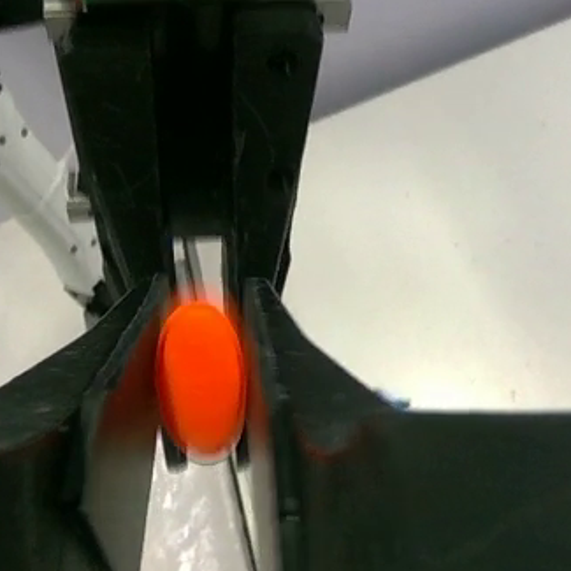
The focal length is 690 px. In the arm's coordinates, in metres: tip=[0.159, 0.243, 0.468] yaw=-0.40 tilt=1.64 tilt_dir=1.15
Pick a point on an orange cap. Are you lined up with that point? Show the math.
Orange cap: at (202, 378)
Spot straight below the gripper: below the picture
Offset right in the picture: about 0.004 m
Offset up in the picture: about -0.028 m, after correcting for the viewing angle (in raw pixels, the point is above the landing spot)
Picture right, in the arm's axes = (cos(yaw), sin(yaw)) = (cos(-0.40), sin(-0.40)) = (0.921, -0.389)
Picture up, in the arm's axes = (-sin(yaw), cos(yaw)) = (0.389, 0.921)
Move = offset right * picture right + offset up * picture up = 0.004 * (0.921, -0.389) + (-0.028) * (0.389, 0.921) = (-0.007, -0.027) m
Goal = tip + move = (0.159, 0.243) + (-0.007, -0.027) = (0.152, 0.216) m
Distance to move = sqrt((-0.007)^2 + (-0.027)^2) = 0.028 m
Lined up (within 0.02 m)? 0.028 >= 0.02, so no
